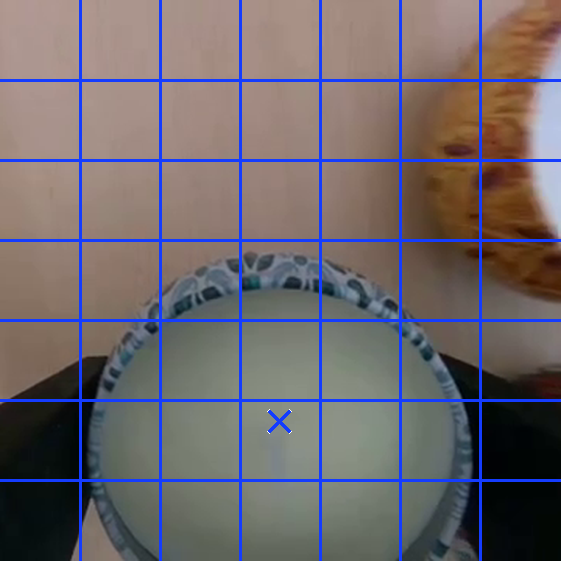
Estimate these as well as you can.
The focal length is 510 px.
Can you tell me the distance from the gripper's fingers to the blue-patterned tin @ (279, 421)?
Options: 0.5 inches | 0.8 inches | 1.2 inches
1.2 inches
